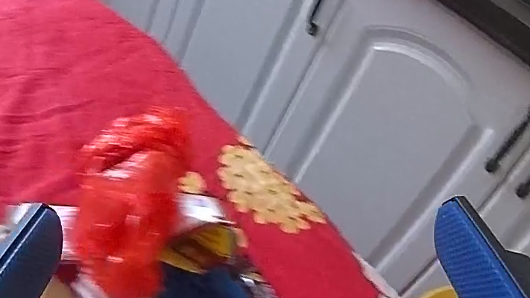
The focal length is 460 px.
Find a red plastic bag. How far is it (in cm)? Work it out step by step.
Pixel: (133, 167)
Endpoints: (80, 199), (177, 207)
Apparent size = sqrt((177 - 80)^2 + (207 - 199)^2) = 97 px
True size ≈ 4.5 cm
Distance from the camera = focal length * true size / apparent size = 460 * 4.5 / 97 = 21.3 cm
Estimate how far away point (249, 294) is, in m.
0.24
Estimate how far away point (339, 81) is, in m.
0.79
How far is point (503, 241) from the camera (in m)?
0.60
